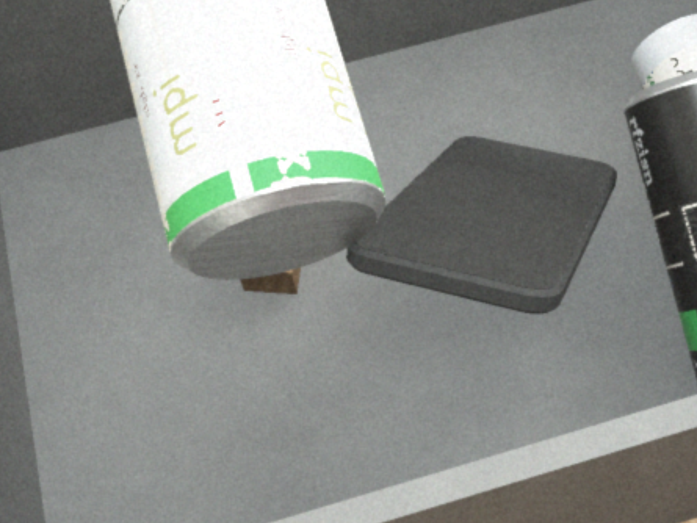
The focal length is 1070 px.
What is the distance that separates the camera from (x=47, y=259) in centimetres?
48.9

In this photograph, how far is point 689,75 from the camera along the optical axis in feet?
1.305

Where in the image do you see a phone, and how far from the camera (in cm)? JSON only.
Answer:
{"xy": [491, 224], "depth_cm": 36.6}

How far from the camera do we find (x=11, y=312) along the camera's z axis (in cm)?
47.2

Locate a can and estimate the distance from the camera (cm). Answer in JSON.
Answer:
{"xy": [234, 68], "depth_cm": 30.1}

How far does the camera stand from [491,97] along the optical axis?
511 mm

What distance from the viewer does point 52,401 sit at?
460mm
